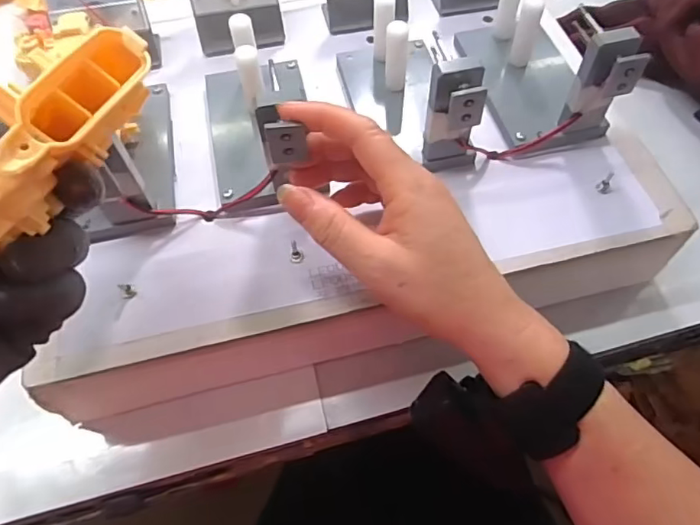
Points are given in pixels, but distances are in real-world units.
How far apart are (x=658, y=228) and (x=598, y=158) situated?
62 mm

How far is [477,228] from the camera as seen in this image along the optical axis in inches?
13.11

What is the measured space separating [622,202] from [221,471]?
1.002ft

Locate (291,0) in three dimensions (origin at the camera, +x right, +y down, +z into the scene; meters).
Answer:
(-0.050, -0.225, 0.444)

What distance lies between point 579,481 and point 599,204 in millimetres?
164

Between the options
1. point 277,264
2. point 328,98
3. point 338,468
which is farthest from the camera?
point 338,468

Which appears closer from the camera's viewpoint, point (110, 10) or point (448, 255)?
point (448, 255)

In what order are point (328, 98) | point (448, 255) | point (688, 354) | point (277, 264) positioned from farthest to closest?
point (688, 354) → point (328, 98) → point (277, 264) → point (448, 255)

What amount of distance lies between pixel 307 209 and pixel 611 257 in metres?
0.200

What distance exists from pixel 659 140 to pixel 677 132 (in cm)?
1.6

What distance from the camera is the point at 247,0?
1.277 ft

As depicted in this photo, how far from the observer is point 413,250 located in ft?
0.839

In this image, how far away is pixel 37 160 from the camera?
0.594ft

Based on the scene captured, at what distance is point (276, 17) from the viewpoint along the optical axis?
0.407 m

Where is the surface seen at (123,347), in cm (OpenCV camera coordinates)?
(-12.2, 4.4, 30.3)

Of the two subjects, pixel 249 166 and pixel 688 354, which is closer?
pixel 249 166

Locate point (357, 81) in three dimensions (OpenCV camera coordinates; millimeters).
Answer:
(6, -135, 389)

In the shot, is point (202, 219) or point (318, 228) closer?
point (318, 228)

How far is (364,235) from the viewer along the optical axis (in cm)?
26.1

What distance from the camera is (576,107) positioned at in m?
0.333

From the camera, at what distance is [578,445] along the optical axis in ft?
0.861

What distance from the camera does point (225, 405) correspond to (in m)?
0.366

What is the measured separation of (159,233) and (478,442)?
0.222 metres
